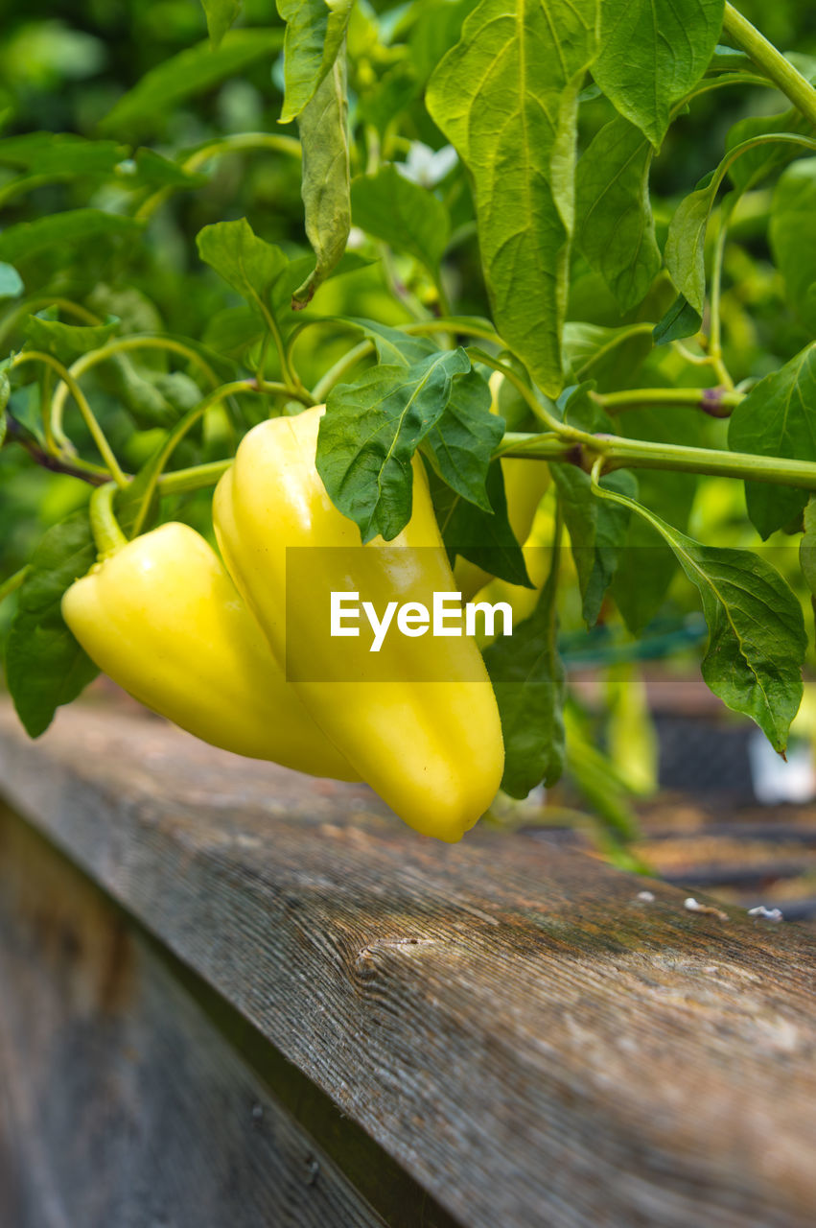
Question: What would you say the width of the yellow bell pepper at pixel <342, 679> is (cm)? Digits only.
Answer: 5.4

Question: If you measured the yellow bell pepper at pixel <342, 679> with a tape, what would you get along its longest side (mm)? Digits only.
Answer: 126

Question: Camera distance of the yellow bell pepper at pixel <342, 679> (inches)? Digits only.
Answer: 18.3

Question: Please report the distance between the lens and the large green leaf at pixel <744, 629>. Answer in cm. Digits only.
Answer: 46.3

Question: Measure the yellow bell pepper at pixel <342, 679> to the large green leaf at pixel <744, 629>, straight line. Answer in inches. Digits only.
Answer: 4.5

